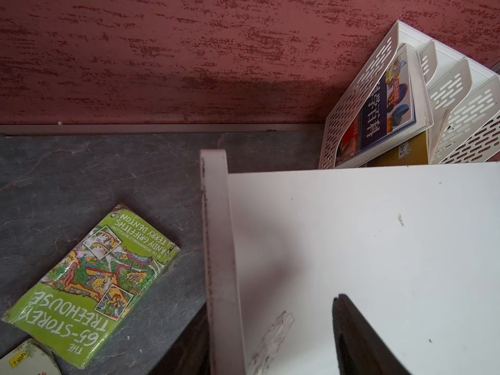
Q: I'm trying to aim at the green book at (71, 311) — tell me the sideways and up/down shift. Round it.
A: left 0.31 m, down 0.21 m
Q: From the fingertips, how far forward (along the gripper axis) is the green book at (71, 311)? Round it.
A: 0.14 m
